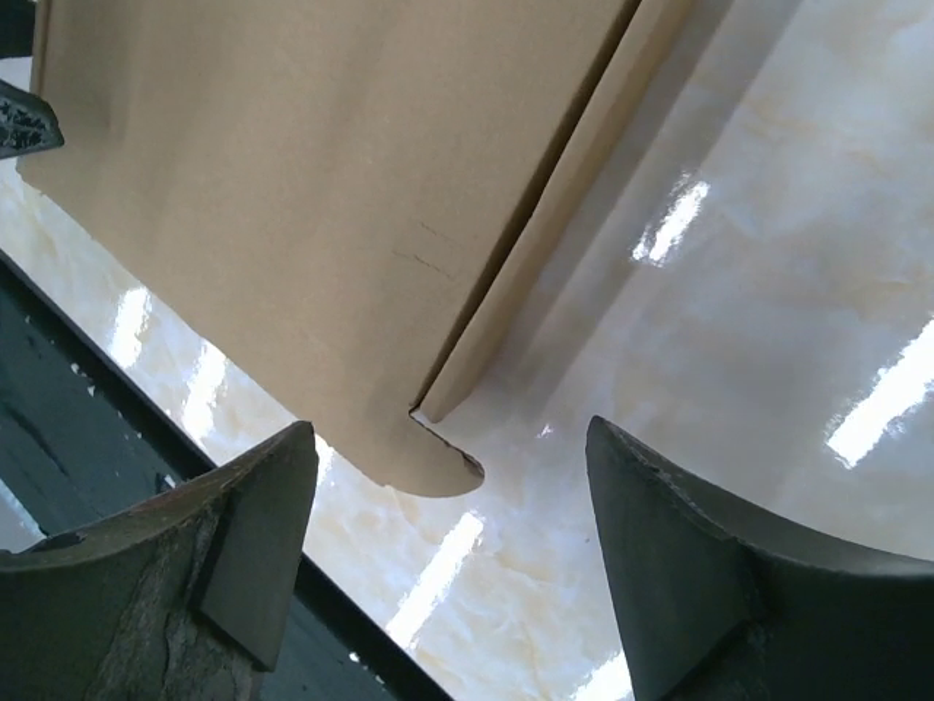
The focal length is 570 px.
Question: Which way is the cardboard at pixel 318,174, left or right of the gripper jaws?
Answer: Left

Question: Compute the depth of the cardboard at pixel 318,174 in camera coordinates. (in mm) Roughly is fine.
Answer: 160 millimetres

